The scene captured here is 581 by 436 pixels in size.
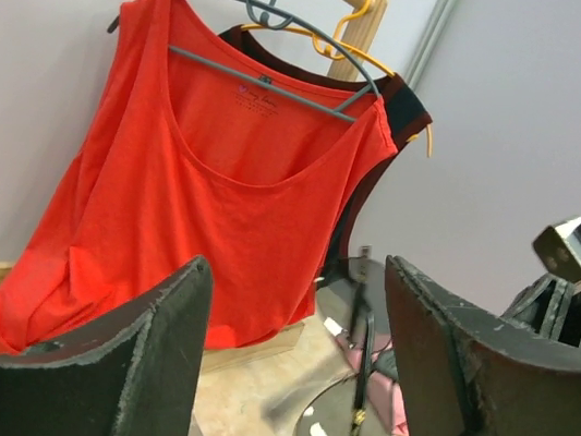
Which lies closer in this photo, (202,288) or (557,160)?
(202,288)

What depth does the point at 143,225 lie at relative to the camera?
56.4 cm

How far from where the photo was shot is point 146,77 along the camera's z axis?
21.04 inches

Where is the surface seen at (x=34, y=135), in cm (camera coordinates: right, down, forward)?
(-35.3, -11.4, 58.6)

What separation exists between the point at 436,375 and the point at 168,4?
557 millimetres

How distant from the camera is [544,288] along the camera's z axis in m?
0.250

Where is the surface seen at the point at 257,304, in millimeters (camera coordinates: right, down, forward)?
(-46, 121, 599)

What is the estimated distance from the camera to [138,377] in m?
0.081

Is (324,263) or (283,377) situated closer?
(324,263)

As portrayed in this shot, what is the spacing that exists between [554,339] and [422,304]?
0.184 meters

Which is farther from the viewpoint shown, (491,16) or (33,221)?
(491,16)

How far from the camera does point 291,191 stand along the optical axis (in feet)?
1.837

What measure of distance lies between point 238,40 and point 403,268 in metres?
0.548

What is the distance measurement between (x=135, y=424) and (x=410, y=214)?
93.8cm

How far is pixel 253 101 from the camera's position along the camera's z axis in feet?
1.818

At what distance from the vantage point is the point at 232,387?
24.07 inches

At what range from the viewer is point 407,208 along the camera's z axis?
3.191 feet
